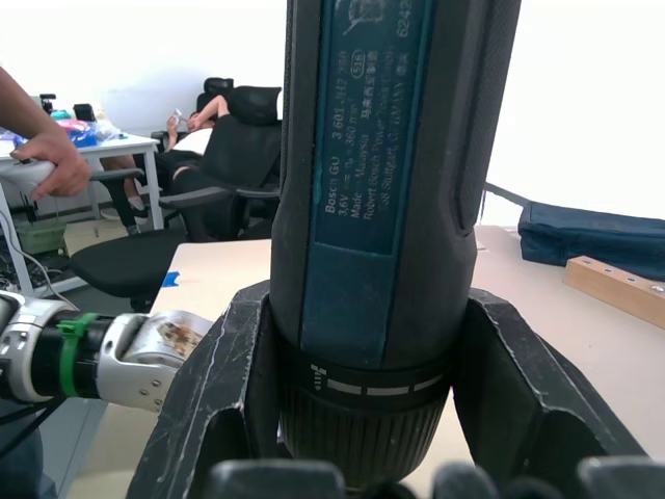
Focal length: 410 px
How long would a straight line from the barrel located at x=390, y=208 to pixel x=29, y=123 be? Roughly 0.74 m in a straight line.
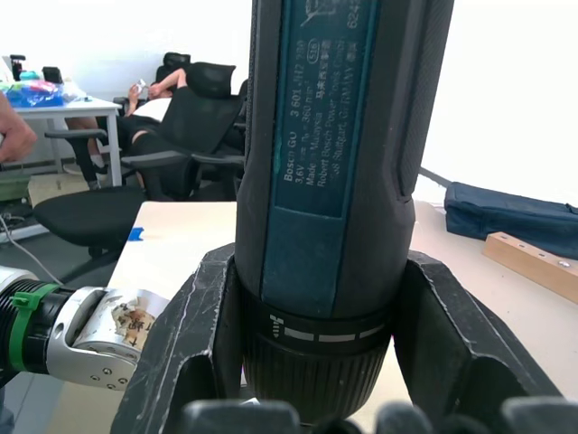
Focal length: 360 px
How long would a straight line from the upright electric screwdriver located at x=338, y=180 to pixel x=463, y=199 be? Roughly 0.62 m in a straight line.
